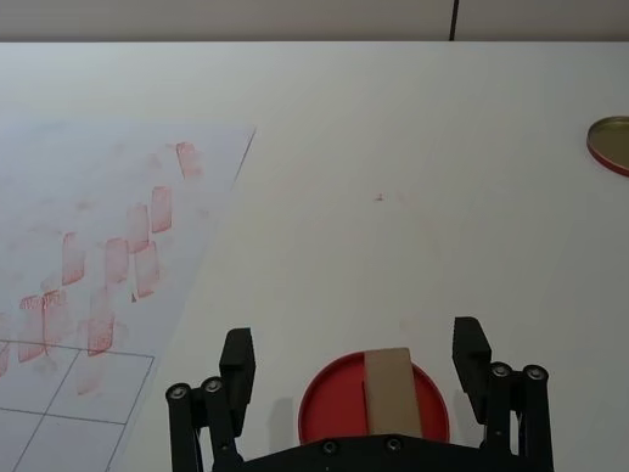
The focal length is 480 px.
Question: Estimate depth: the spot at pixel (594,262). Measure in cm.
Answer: It's 26.3 centimetres away.

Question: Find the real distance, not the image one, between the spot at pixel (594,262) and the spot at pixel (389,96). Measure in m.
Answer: They're about 0.188 metres apart.

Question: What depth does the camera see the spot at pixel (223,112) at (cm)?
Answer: It's roughly 36.7 centimetres from the lens.

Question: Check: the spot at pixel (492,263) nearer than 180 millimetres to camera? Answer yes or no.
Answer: No

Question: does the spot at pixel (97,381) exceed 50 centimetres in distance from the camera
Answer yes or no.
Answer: No

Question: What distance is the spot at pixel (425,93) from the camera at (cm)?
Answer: About 36.4 centimetres from the camera.

